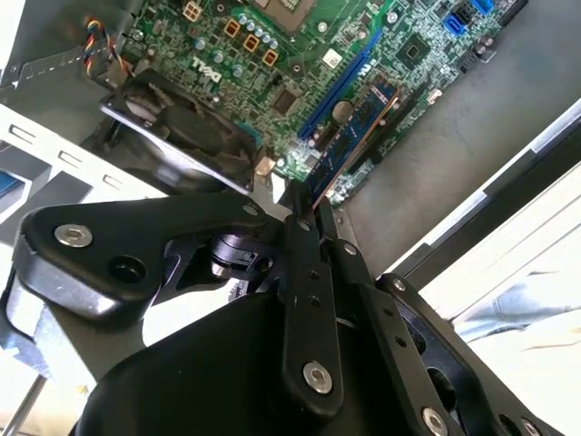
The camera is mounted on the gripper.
> Can you tell me whether pixel (98, 98) or pixel (199, 250) is closer to the camera? Reply in plain English.
Pixel (199, 250) sits closer.
> Depth order question: does pixel (191, 172) come after pixel (358, 304) going away from the camera? Return a boolean.
True
> Need the farther of pixel (385, 280) and pixel (40, 331) from the camera. Reply in plain English.
Pixel (385, 280) is the more distant one.
> What is the true 3D distance from pixel (40, 331) to pixel (358, 304)? Roughly is fine. Reply in plain English.
approx 7 centimetres
> If I drew a straight line from pixel (98, 98) to pixel (385, 280), how long would it be? Roughly is fine. Reply in plain English.
Straight line: 22 centimetres.
> Let me know the depth of pixel (58, 93). Roughly is fine. Reply in plain English.
Estimated at 21 centimetres.
> Quick check: how far is pixel (191, 172) from pixel (58, 93)? Roughly is fine. Reply in plain English.
I get 10 centimetres.
